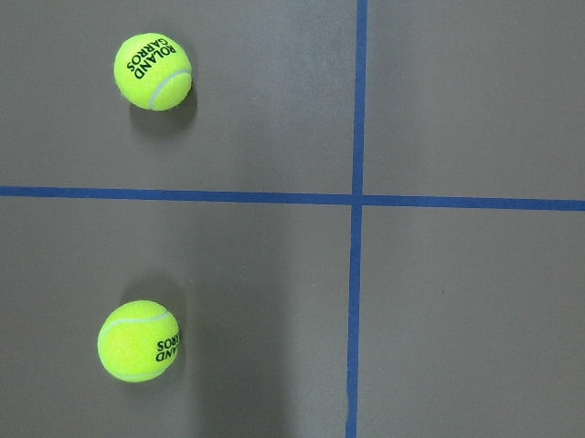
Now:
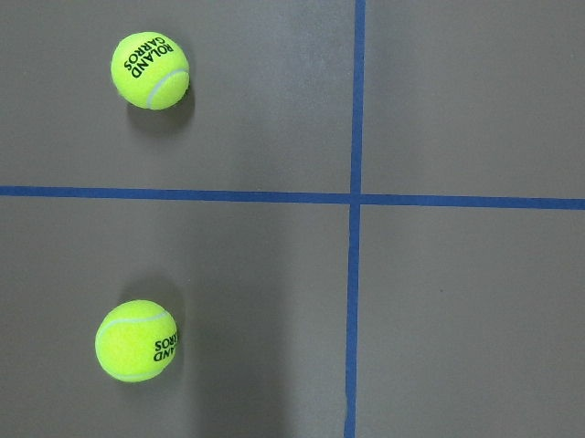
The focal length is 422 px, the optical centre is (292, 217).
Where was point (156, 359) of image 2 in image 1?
[158, 359]
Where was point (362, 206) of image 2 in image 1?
[364, 207]
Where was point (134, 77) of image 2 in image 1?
[137, 78]
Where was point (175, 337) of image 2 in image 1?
[177, 337]
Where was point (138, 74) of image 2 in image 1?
[141, 75]
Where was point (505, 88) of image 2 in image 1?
[507, 89]
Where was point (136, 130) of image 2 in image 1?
[139, 131]
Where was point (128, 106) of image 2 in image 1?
[131, 107]
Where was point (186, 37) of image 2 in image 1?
[188, 39]
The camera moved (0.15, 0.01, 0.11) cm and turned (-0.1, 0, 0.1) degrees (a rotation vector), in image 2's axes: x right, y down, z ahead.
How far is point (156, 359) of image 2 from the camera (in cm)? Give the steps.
In image 1: (158, 359)
Lens distortion: small
Without the rotation = (158, 359) rotated by (0.1, 0, -0.1) degrees = (158, 358)
Disparity in x = 158 - 156 = 2 px, too small to triangulate
Estimated depth ≈ 35.1 cm
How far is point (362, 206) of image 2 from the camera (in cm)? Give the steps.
In image 1: (364, 207)
Lens distortion: small
Without the rotation = (364, 207) rotated by (0.1, 0, -0.1) degrees = (364, 206)
Disparity in x = 364 - 362 = 2 px, too small to triangulate
Estimated depth ≈ 40.5 cm
